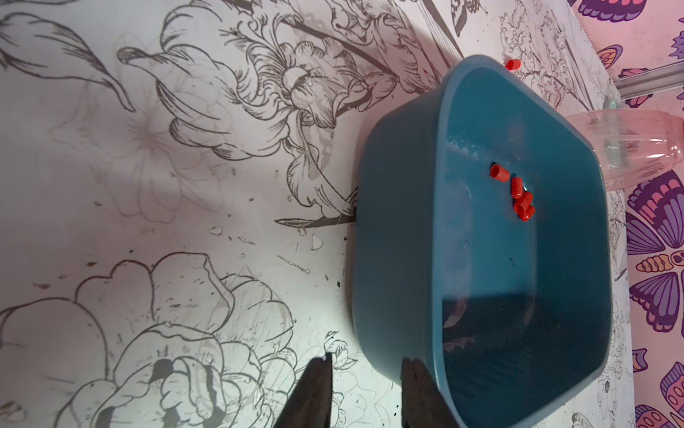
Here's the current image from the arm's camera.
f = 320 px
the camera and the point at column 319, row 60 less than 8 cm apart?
No
